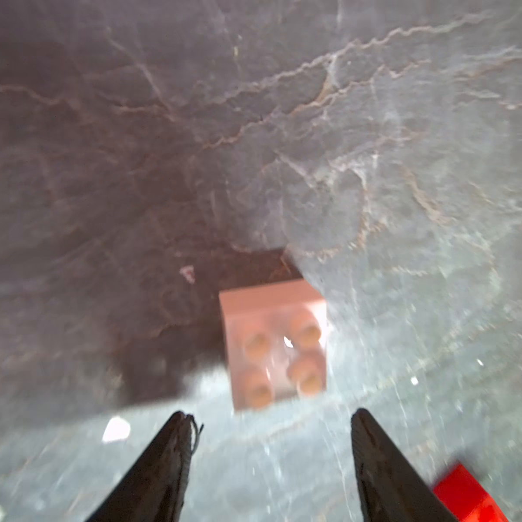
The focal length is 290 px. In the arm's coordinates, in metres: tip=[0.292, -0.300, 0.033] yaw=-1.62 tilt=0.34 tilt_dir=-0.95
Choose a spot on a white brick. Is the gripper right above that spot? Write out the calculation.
White brick: pixel (273, 344)
Going straight down, the gripper lands at: (256, 384)
Error right in the image ≈ 0.002 m
Error up in the image ≈ 0.027 m
Image right, in the arm's axes = (cos(yaw), sin(yaw)) = (cos(-1.62), sin(-1.62)) = (-0.049, -0.999)
Image up, in the arm's axes = (-sin(yaw), cos(yaw)) = (0.999, -0.049)
Move = error right · image right + error up · image up = 0.002 · (-0.049, -0.999) + 0.027 · (0.999, -0.049) = (0.027, -0.003) m
New position = tip + move = (0.292, -0.300) + (0.027, -0.003) = (0.319, -0.303) m
Length of the move = √(0.027² + (-0.003)²) = 0.027 m
Lined up (within 0.02 m)? 0.027 ≥ 0.02, so no
